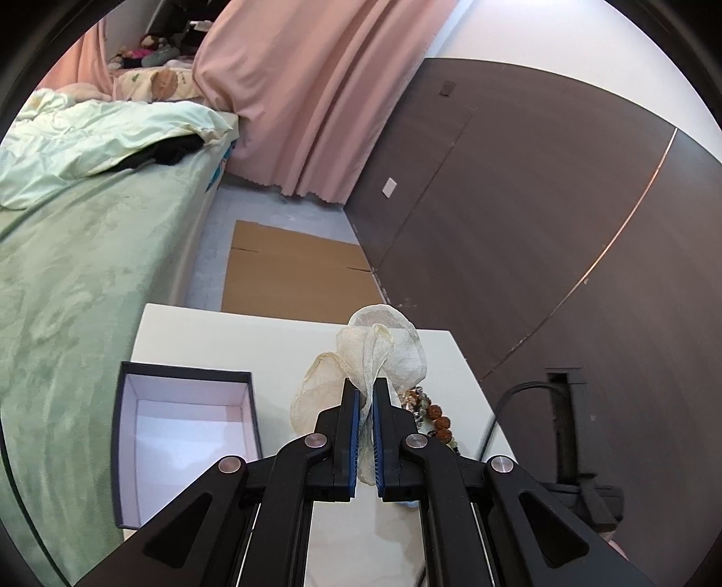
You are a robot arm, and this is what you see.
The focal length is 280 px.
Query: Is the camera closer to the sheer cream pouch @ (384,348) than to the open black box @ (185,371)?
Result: Yes.
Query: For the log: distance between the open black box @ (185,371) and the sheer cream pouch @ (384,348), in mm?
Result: 144 millimeters.
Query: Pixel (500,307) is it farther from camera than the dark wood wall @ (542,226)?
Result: Yes.
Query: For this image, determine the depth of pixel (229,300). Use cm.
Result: 86.4 centimeters.
